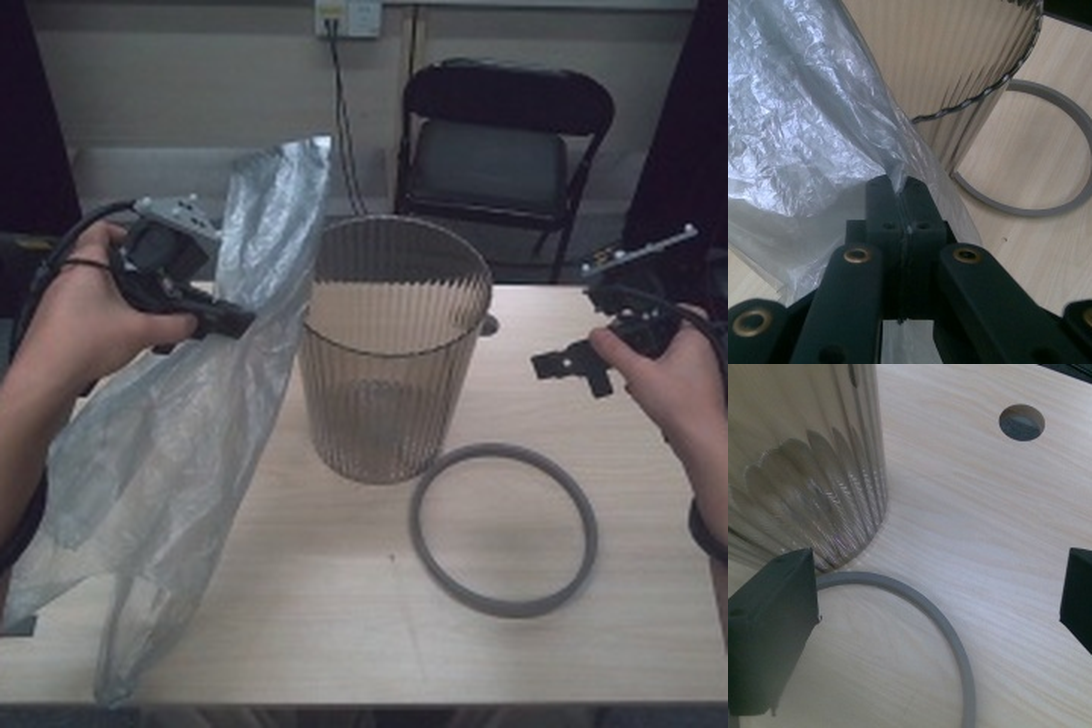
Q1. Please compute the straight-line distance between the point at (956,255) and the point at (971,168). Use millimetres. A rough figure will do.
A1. 377 mm

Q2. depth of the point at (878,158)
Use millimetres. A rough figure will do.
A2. 123 mm

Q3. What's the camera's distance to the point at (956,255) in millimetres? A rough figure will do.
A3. 75 mm

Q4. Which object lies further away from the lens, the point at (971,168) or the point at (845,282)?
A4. The point at (971,168)

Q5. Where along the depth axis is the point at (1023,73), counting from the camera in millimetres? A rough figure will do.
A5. 525 mm

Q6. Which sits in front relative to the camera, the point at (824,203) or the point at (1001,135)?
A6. The point at (824,203)

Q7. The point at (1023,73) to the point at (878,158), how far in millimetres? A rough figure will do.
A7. 467 mm

